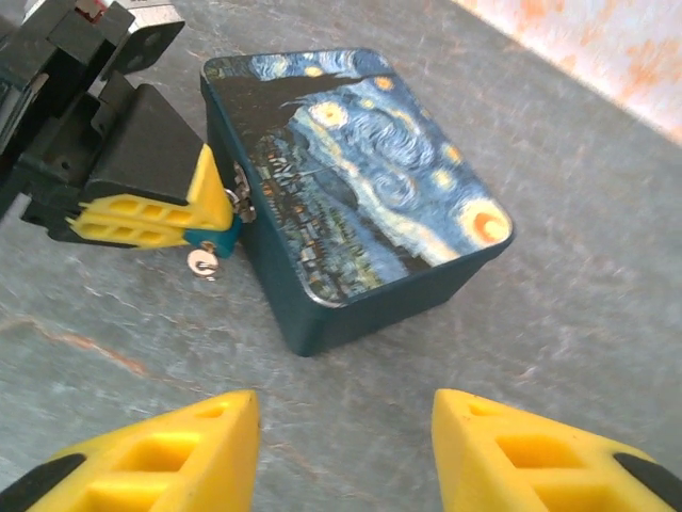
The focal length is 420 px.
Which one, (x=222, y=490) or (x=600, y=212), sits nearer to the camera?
(x=222, y=490)

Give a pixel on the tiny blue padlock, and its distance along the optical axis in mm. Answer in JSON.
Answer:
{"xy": [223, 238], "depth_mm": 207}

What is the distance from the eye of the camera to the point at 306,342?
0.226 m

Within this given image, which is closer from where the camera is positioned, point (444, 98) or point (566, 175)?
point (566, 175)

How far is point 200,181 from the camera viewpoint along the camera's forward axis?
0.184 metres

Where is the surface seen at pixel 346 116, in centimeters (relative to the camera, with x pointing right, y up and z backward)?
(0.1, 8.2, -25.1)

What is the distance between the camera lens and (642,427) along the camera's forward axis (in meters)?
0.265

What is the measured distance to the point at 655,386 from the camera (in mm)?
282

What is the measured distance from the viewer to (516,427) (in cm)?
7.2

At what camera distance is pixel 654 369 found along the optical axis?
288 mm

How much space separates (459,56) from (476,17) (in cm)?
9.1

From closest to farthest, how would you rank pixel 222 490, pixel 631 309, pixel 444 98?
1. pixel 222 490
2. pixel 631 309
3. pixel 444 98

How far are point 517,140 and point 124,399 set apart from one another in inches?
14.70

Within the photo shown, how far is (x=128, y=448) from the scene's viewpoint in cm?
6.8

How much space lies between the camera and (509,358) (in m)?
0.273

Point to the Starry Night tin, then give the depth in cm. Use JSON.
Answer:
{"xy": [362, 160], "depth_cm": 23.5}

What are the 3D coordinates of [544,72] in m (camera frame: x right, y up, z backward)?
(0.219, 0.199, -0.456)

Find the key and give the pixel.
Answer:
(201, 261)

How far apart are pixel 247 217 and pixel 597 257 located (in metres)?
0.277

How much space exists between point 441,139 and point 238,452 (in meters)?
0.224
